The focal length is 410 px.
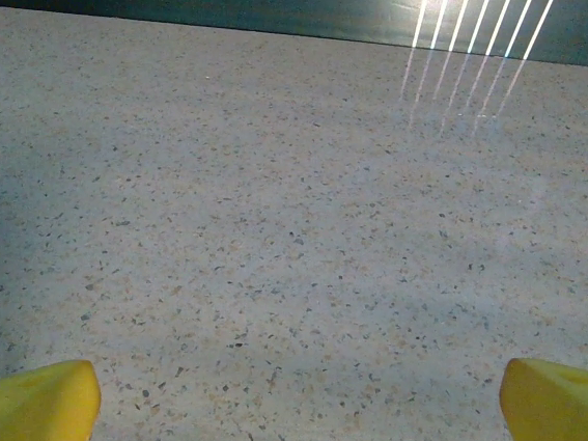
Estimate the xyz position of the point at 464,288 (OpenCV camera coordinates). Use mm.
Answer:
(89, 36, 211)

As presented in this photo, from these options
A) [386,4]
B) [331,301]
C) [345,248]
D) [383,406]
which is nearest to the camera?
[383,406]

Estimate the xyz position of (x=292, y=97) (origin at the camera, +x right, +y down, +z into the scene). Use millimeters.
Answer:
(-1, -102, 338)

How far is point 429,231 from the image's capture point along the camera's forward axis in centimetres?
23.8

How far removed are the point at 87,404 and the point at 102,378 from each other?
9.2 centimetres

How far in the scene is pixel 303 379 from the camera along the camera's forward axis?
0.17 m

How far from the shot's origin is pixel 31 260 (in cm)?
21.1

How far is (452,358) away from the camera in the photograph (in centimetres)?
18.3

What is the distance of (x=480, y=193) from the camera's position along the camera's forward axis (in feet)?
0.87

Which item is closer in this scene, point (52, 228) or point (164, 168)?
point (52, 228)

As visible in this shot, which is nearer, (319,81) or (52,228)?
(52,228)

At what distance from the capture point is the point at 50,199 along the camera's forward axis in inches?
9.57

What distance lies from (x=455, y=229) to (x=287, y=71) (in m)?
0.22

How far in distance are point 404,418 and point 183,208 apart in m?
0.16

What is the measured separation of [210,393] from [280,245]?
8.7 centimetres

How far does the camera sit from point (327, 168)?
275mm

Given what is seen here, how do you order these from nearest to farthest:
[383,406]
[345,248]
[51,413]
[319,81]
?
[51,413] < [383,406] < [345,248] < [319,81]

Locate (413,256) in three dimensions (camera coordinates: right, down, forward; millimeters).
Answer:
(66, 20, 225)

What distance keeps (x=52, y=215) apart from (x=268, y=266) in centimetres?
13.1

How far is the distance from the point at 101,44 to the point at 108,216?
0.24m

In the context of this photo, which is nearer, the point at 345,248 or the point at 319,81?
the point at 345,248

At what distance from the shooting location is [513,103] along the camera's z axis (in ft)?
1.14

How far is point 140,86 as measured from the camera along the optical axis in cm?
34.0
